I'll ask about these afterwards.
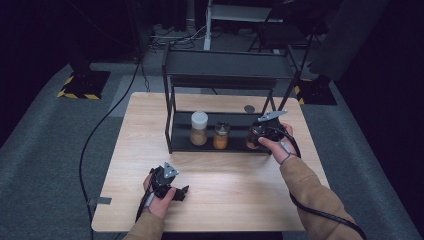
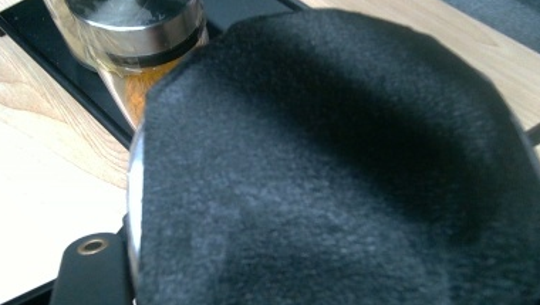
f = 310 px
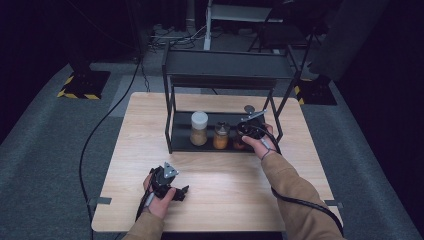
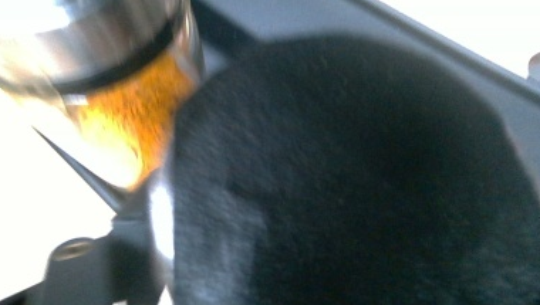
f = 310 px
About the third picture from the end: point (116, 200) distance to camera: 208 millimeters
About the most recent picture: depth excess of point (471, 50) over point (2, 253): 62 millimeters
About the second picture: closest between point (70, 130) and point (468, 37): Point (70, 130)
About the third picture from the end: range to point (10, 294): 177 millimeters
